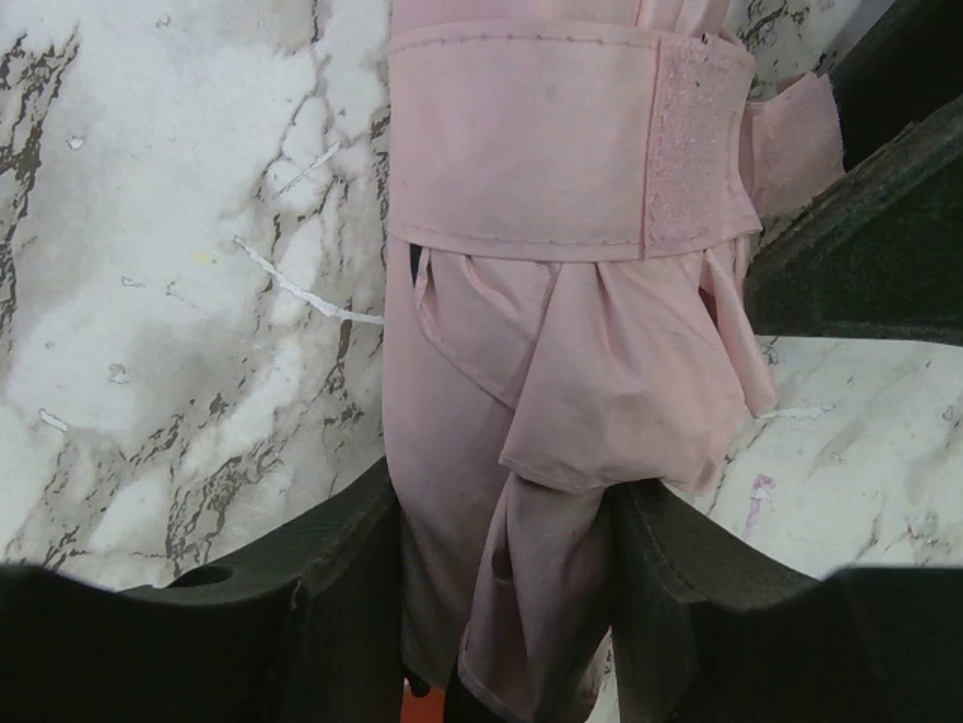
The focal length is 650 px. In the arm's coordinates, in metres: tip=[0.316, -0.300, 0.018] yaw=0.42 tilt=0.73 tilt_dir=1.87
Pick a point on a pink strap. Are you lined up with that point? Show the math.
Pink strap: at (566, 121)
Where the gripper would land if lowered vertically: (511, 451)
Error right in the picture: about 0.003 m
Error up in the picture: about 0.060 m
Picture right, in the arm's axes = (cos(yaw), sin(yaw)) = (cos(0.42), sin(0.42)) = (0.913, 0.408)
Picture up, in the arm's axes = (-sin(yaw), cos(yaw)) = (-0.408, 0.913)
Move = error right * picture right + error up * picture up = 0.003 * (0.913, 0.408) + 0.060 * (-0.408, 0.913) = (-0.022, 0.056) m
Goal = tip + move = (0.316, -0.300) + (-0.022, 0.056) = (0.294, -0.244) m
Distance to move = sqrt((-0.022)^2 + 0.056^2) = 0.060 m
Lined up (within 0.02 m)? 0.060 >= 0.02, so no
